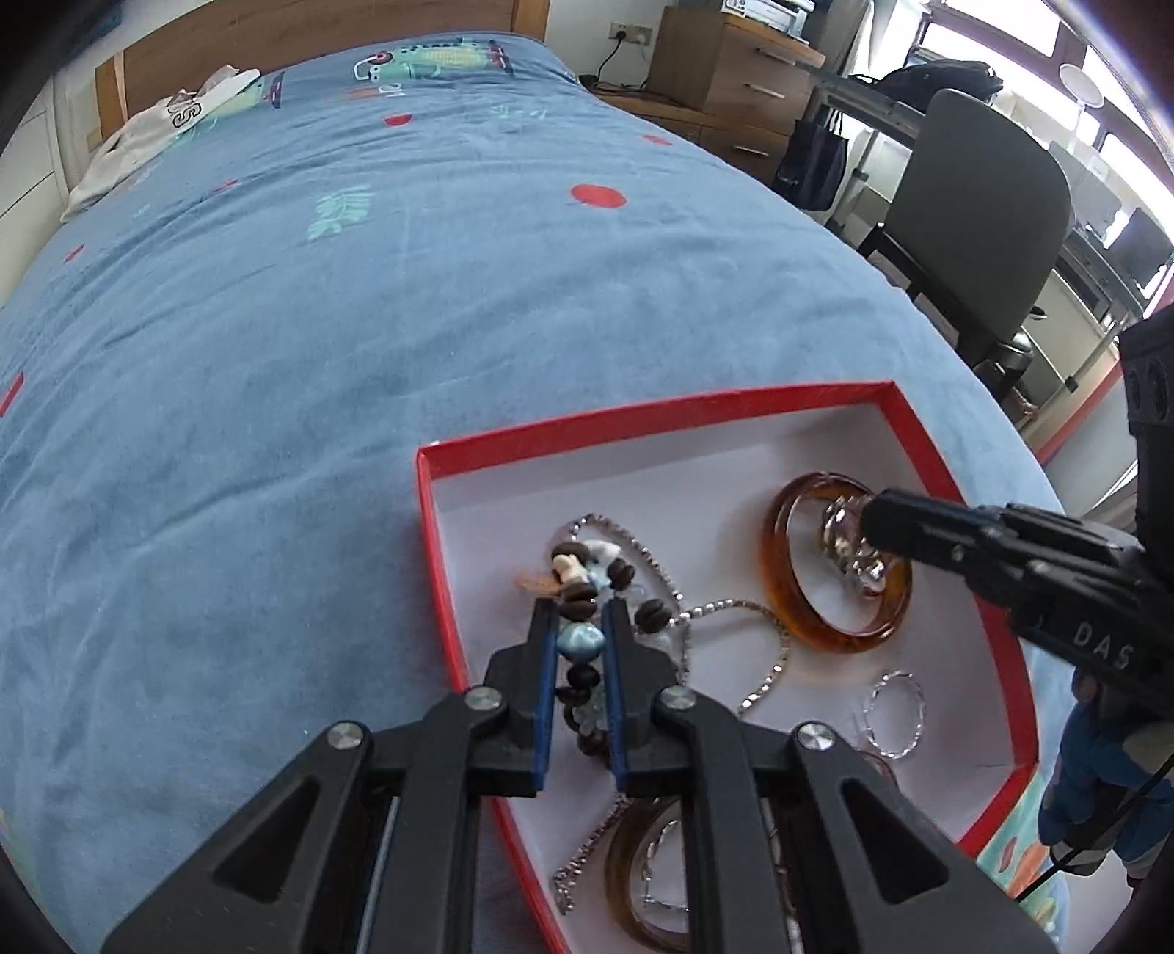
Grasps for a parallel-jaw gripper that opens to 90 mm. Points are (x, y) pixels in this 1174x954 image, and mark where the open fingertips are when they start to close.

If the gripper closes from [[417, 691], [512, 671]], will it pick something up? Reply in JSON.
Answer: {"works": true}

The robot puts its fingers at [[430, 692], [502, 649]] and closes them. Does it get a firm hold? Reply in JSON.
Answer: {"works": true}

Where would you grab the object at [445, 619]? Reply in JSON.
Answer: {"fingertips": [[409, 629], [495, 613]]}

